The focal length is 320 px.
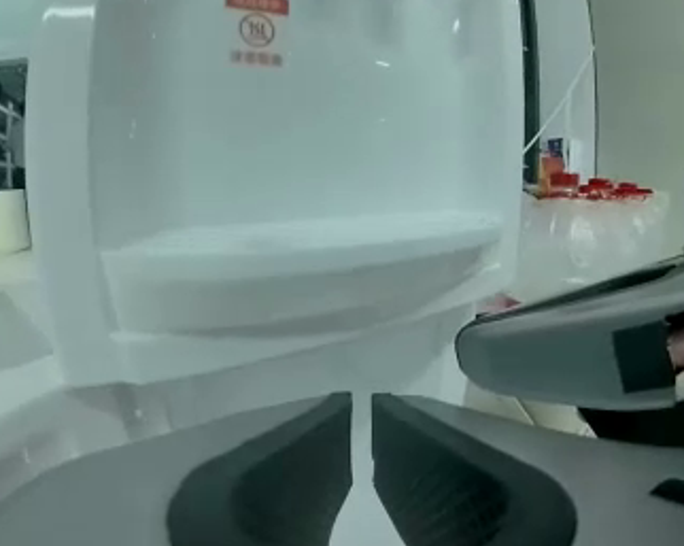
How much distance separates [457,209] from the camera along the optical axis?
23.0 centimetres

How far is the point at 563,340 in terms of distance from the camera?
83mm

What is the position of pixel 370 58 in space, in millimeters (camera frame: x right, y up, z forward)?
(16, 130, 169)

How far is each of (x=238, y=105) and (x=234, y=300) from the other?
9.5cm

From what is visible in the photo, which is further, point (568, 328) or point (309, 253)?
point (309, 253)

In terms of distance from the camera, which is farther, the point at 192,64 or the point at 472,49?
the point at 472,49

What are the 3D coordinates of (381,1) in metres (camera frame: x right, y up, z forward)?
(0.023, 0.172, 0.161)

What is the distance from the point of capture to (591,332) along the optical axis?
7.5 centimetres

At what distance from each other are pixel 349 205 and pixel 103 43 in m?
0.147

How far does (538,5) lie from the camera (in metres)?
0.948

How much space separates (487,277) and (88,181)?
23.3cm

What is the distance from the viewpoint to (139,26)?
0.342 feet

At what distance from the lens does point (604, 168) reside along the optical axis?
3.095 ft

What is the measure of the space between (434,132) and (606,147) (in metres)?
1.216

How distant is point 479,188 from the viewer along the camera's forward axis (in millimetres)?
227

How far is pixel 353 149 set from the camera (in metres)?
0.179

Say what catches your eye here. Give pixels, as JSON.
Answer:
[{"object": "small white cylinder", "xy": [3, 222]}]

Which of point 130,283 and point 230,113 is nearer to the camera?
point 130,283
